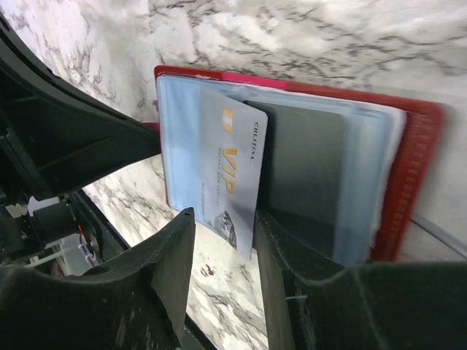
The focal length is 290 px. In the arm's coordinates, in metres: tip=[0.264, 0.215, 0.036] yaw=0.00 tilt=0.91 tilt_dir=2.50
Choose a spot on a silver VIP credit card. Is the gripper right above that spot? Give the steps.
Silver VIP credit card: pixel (230, 171)
Going straight down, the gripper lands at: (239, 207)
Offset right in the image ≈ -0.006 m
Offset up in the image ≈ 0.019 m
Image right, in the arm's axes = (cos(yaw), sin(yaw)) = (cos(0.00), sin(0.00)) = (1.000, 0.000)
Image up, in the arm's axes = (-sin(yaw), cos(yaw)) = (0.000, 1.000)
Move = offset right × image right + offset up × image up = -0.006 × (1.000, 0.000) + 0.019 × (0.000, 1.000) = (-0.006, 0.019) m
New position = tip + move = (0.264, 0.215) + (-0.006, 0.019) = (0.258, 0.234) m
Distance to move = √((-0.006)² + 0.019²) = 0.01992 m
Lined up (within 0.02 m)? 0.01992 < 0.02, so yes
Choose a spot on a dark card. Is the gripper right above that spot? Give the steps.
Dark card: pixel (306, 168)
Going straight down, the gripper lands at: (239, 207)
Offset right in the image ≈ 0.039 m
Offset up in the image ≈ 0.031 m
Image right, in the arm's axes = (cos(yaw), sin(yaw)) = (cos(0.00), sin(0.00)) = (1.000, 0.000)
Image up, in the arm's axes = (-sin(yaw), cos(yaw)) = (0.000, 1.000)
Move = offset right × image right + offset up × image up = 0.039 × (1.000, 0.000) + 0.031 × (0.000, 1.000) = (0.039, 0.031) m
New position = tip + move = (0.264, 0.215) + (0.039, 0.031) = (0.303, 0.246) m
Distance to move = √(0.039² + 0.031²) = 0.050 m
Lined up (within 0.02 m)? 0.050 ≥ 0.02, so no
